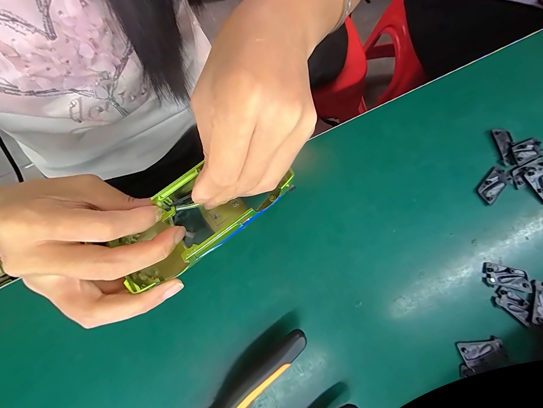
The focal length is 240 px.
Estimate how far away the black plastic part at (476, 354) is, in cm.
18.1
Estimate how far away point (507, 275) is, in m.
0.189
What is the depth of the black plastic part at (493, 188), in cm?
20.6
